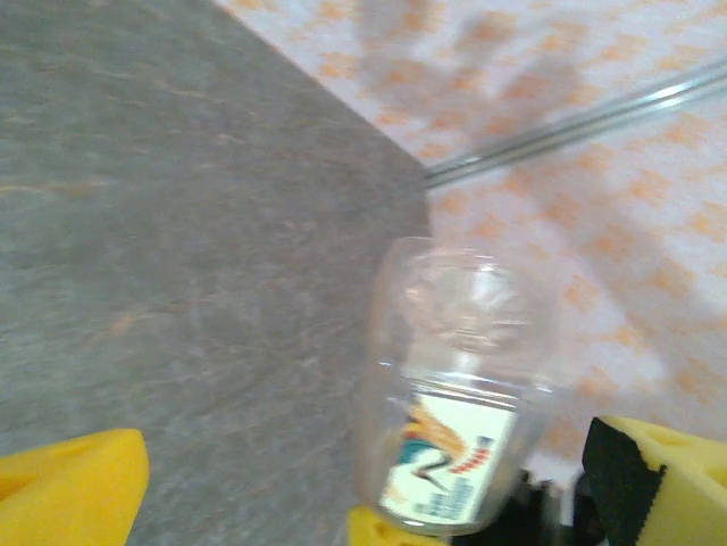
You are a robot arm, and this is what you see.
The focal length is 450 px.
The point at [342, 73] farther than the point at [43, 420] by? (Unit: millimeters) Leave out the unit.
324
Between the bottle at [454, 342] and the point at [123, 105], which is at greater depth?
point at [123, 105]
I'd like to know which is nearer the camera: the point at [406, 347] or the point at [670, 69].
point at [406, 347]
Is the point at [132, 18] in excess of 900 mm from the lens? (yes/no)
no
